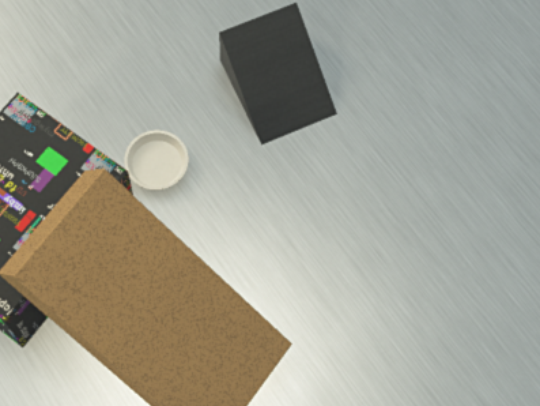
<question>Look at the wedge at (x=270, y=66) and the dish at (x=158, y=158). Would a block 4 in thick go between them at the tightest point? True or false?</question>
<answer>False</answer>
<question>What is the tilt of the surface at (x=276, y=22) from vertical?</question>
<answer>60°</answer>
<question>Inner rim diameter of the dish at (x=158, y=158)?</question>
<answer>2 in</answer>
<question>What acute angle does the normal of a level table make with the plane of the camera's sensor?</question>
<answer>70°</answer>
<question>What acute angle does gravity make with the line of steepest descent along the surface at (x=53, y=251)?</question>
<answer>59°</answer>
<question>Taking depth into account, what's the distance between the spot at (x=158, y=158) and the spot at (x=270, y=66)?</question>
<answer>5 in</answer>
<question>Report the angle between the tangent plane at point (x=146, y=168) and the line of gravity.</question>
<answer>90°</answer>
